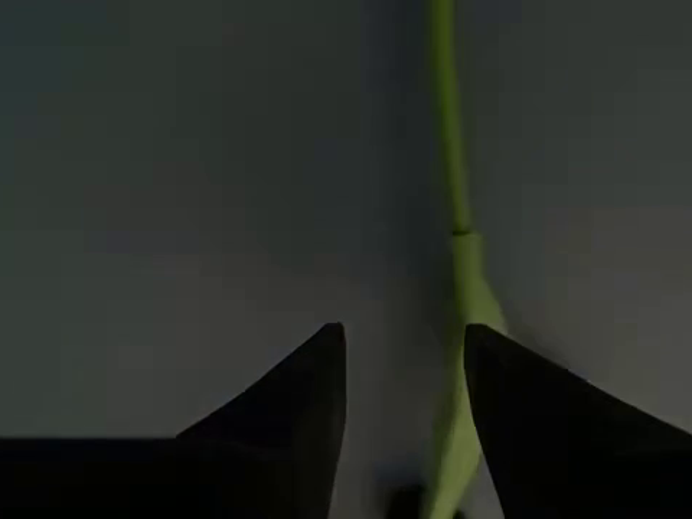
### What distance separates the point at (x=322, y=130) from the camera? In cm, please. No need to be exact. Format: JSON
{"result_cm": 10}

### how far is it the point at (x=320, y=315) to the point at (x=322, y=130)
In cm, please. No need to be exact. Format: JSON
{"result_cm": 5}

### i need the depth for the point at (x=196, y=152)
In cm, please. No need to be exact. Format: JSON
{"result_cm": 10}

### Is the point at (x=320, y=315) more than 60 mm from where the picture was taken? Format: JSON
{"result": true}

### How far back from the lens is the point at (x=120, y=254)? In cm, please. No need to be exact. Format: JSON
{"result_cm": 11}

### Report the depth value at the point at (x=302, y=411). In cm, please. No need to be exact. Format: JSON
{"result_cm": 7}

